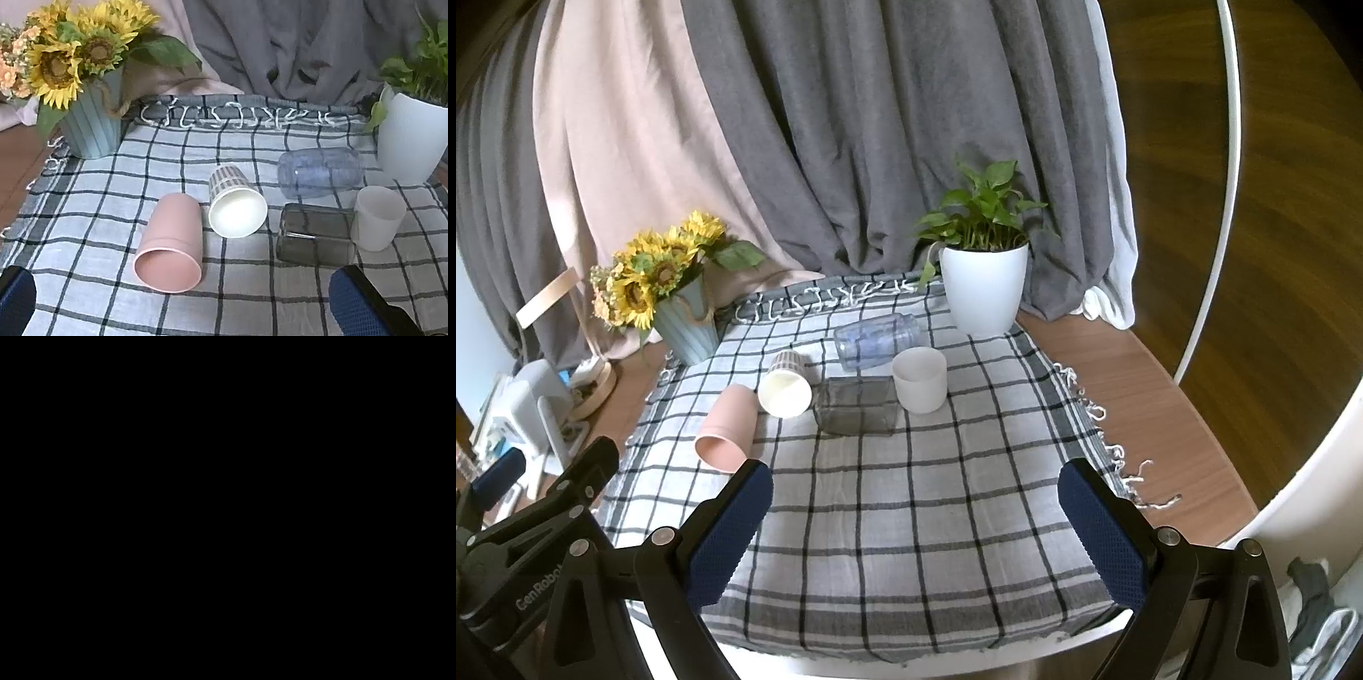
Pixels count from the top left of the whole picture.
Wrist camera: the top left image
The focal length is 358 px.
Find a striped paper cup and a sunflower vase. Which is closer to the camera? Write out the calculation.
Striped paper cup: at (236, 203), depth ≈ 43.8 cm
Sunflower vase: at (90, 116), depth ≈ 57.2 cm
Compare the depths: 43.8 < 57.2
Closer: striped paper cup
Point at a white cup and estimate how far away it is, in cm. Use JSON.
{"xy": [379, 218], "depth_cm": 37.9}
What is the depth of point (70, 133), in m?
0.599
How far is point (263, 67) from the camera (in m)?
0.644
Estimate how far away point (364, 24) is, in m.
0.600
